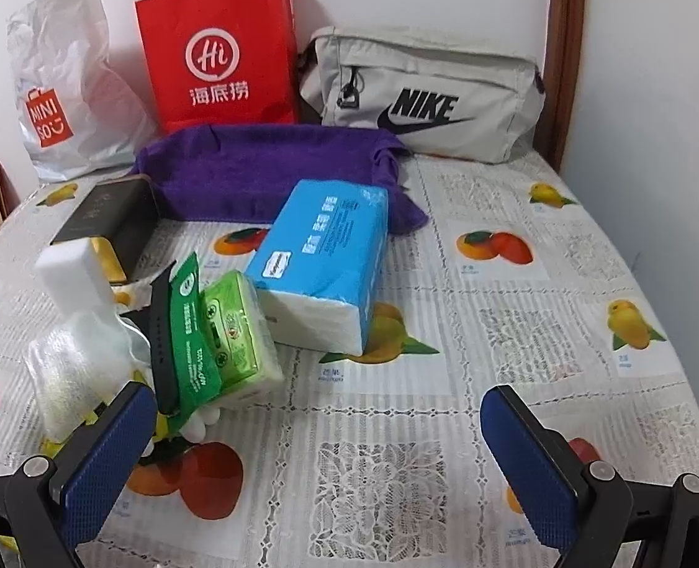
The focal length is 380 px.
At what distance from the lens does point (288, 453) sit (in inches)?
8.75

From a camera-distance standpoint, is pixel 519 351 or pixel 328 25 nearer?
pixel 519 351

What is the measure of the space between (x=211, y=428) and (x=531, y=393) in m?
0.226

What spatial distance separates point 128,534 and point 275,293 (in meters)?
0.189

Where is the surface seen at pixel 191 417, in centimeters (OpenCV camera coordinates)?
(-9.5, 8.2, 20.8)

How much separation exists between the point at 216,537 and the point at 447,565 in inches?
5.19

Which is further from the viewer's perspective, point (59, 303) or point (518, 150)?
point (518, 150)

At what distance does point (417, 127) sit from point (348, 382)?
1.291ft

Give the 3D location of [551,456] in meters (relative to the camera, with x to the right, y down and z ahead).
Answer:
(0.047, 0.039, 0.072)

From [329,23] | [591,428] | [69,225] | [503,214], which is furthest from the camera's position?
[329,23]

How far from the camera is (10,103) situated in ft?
1.759

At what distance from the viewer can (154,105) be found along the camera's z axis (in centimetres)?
55.4

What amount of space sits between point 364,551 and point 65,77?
65.3 centimetres

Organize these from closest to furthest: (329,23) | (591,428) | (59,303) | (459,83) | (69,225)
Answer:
(591,428) → (59,303) → (69,225) → (459,83) → (329,23)

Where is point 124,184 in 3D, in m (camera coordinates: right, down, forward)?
(-0.248, -0.110, 0.360)

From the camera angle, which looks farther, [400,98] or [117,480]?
[400,98]

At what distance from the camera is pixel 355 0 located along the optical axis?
0.527 metres

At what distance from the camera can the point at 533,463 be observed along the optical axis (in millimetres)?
76

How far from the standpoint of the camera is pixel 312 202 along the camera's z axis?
1.072 ft

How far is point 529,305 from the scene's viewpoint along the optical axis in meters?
0.318

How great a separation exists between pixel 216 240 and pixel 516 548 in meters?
0.380

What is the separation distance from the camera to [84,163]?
0.491 meters

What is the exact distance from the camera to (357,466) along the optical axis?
21.6 centimetres
